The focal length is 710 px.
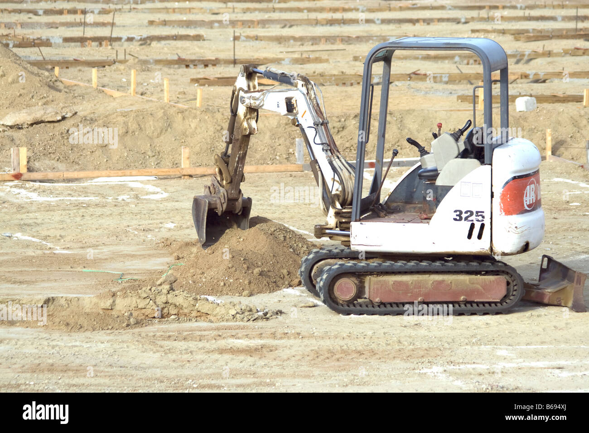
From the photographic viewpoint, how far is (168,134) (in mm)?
17391

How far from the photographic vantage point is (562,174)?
1584 centimetres

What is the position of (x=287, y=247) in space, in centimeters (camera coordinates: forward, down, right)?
(901, 39, -10)

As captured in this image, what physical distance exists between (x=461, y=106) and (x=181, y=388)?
16317mm

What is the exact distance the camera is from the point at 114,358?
6.07 meters

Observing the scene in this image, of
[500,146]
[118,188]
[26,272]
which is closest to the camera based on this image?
[500,146]

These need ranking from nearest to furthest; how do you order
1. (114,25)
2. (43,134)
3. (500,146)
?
1. (500,146)
2. (43,134)
3. (114,25)

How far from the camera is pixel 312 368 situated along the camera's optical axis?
19.5 ft

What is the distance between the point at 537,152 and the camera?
732cm

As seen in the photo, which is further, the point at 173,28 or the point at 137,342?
the point at 173,28

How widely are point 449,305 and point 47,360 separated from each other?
3.95 metres

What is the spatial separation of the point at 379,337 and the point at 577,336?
1906 millimetres

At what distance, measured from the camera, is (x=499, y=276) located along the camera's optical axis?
23.9ft

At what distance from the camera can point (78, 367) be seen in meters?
5.87

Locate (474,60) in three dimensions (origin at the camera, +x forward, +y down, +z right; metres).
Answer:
(28.31, -6.28, 7.23)

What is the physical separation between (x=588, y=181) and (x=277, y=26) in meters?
22.7

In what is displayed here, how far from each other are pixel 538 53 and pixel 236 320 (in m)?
24.3

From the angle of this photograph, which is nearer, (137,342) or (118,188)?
(137,342)

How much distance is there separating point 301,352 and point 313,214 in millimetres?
6690

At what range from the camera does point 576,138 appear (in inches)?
723

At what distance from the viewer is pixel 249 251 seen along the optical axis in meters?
8.61

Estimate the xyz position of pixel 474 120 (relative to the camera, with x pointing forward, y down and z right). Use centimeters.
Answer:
(710, -96, 181)
